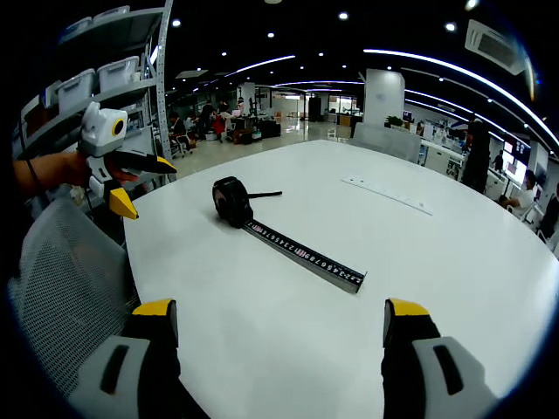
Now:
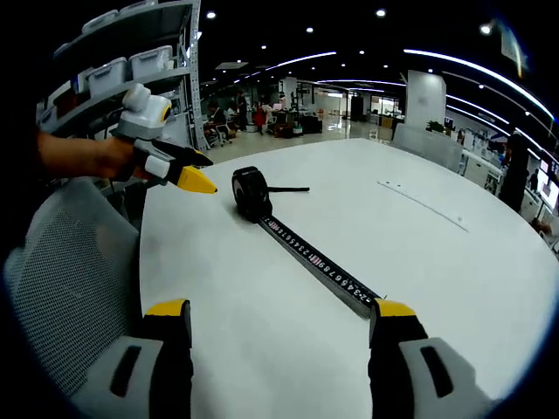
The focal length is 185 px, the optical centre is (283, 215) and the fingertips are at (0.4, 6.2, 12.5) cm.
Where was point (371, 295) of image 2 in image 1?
[354, 274]
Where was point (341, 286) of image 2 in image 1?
[328, 270]
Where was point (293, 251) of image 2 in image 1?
[279, 248]
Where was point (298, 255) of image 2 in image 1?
[284, 250]
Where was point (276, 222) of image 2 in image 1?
[259, 225]
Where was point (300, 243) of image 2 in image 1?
[284, 240]
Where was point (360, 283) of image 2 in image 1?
[342, 265]
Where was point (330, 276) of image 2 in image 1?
[316, 264]
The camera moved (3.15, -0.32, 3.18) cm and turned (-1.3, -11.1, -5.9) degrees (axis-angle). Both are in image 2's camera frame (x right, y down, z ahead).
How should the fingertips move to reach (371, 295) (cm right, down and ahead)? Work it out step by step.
Same point in image 1: (354, 274)
Lens distortion: too large to triangulate
Estimated depth ≈ 17.9 cm
Right of the camera ≈ 10.1 cm
Down from the camera ≈ 9.1 cm
From the fingertips = (right, down, depth) − fingertips = (10.1, 9.1, 17.9) − (0.4, 6.2, 12.5) = (9.7, 2.9, 5.4) cm
Between the fingers? no
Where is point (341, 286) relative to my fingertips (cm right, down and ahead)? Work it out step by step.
Same point in image 1: (328, 270)
Lens distortion: too large to triangulate
Estimated depth ≈ 19.8 cm
Right of the camera ≈ 6.9 cm
Down from the camera ≈ 8.4 cm
From the fingertips = (right, down, depth) − fingertips = (6.9, 8.4, 19.8) − (0.4, 6.2, 12.5) = (6.5, 2.2, 7.3) cm
Between the fingers? no
